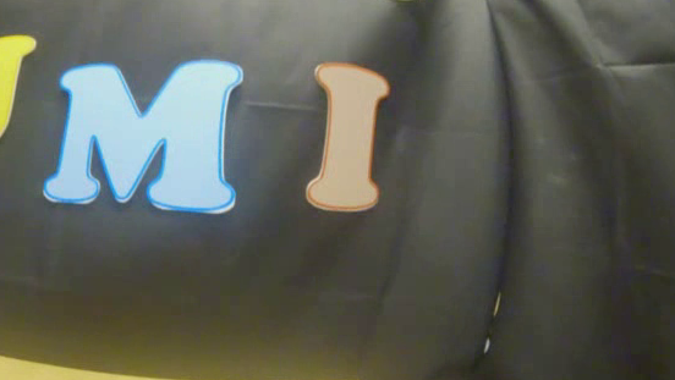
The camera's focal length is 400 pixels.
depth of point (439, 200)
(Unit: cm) Somewhere near 78.6 centimeters.
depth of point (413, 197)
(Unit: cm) Somewhere near 77.6 centimeters.
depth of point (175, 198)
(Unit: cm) Somewhere near 62.6 centimeters.
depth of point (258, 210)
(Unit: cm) Somewhere near 67.6 centimeters.
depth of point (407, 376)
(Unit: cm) Somewhere near 75.3 centimeters.
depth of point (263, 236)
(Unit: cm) Somewhere near 68.1 centimeters.
